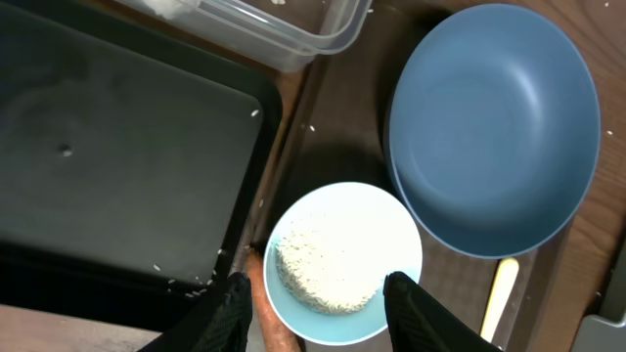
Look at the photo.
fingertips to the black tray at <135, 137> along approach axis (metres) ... 0.153
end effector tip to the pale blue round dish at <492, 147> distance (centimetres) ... 28.1
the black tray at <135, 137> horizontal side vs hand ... left
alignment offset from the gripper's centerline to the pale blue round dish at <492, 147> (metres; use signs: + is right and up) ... [0.172, -0.037]
